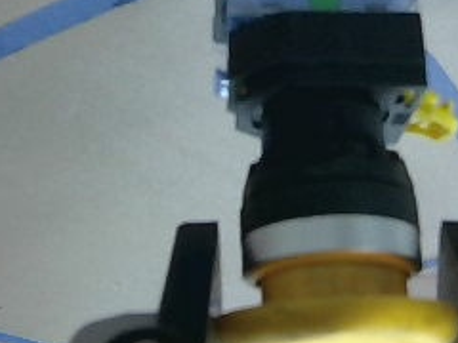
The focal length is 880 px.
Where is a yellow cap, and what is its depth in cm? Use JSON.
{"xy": [338, 313], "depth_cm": 12.8}
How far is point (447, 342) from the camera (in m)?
0.136
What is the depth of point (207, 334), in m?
0.118
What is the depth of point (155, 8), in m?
0.187
